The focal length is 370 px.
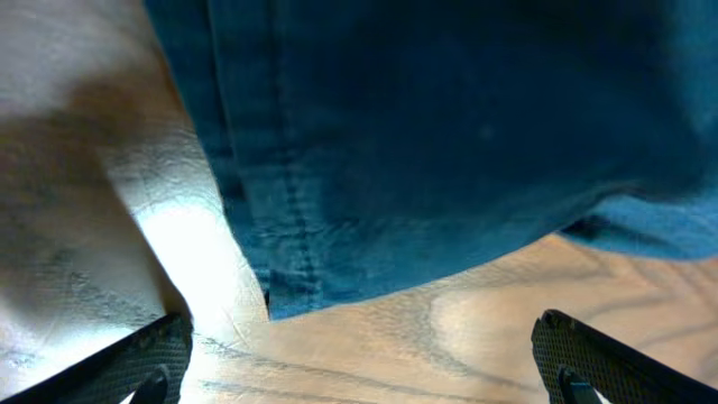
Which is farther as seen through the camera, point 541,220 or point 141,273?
point 541,220

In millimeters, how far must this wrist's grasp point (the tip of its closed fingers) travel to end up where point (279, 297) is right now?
23

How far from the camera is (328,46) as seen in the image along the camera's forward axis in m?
0.074

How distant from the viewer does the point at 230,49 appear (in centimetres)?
6.8

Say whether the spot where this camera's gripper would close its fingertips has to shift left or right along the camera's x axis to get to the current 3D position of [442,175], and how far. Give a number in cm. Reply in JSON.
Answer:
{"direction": "right", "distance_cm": 2.3}

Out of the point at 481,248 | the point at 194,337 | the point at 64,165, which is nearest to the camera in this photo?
the point at 64,165

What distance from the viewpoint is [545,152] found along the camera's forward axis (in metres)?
0.112

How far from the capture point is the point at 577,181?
0.399ft

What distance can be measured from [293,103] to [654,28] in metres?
0.107

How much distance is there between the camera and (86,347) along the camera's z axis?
3.47 inches

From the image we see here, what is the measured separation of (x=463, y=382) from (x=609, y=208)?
0.099 meters

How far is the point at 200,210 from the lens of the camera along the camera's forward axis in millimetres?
81

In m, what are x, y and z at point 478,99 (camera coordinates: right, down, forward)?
(0.030, -0.027, 0.095)

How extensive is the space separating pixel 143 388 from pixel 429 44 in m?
0.101

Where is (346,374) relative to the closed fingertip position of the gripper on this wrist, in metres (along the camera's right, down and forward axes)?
(-0.005, 0.029, 0.037)

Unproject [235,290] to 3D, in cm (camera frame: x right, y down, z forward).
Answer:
(-3.3, 2.3, 9.5)

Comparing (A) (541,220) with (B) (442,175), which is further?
(A) (541,220)

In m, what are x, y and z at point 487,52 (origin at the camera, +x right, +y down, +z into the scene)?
(0.031, -0.037, 0.089)

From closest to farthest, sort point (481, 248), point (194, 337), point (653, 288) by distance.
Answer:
point (194, 337)
point (481, 248)
point (653, 288)

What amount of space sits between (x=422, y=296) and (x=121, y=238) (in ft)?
0.294

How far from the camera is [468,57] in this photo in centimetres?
8.8

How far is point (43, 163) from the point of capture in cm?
6.6

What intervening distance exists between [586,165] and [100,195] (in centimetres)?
13.6

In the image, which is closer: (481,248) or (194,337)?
(194,337)

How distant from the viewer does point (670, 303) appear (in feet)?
0.695

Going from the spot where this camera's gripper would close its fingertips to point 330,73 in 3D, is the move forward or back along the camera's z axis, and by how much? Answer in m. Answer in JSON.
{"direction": "back", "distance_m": 0.018}

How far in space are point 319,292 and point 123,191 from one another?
5.5 cm
